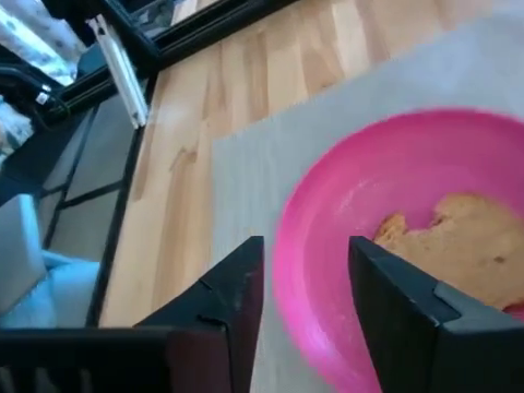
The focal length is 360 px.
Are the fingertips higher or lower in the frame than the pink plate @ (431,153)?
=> Lower.
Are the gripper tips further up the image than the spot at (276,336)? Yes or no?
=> Yes.
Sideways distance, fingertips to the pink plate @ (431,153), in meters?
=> 0.096 meters to the right.
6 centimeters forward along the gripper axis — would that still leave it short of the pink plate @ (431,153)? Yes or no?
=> Yes.
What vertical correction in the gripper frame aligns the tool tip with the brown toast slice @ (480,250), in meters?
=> 0.046 meters down.
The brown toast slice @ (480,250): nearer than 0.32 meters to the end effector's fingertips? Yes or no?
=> Yes.
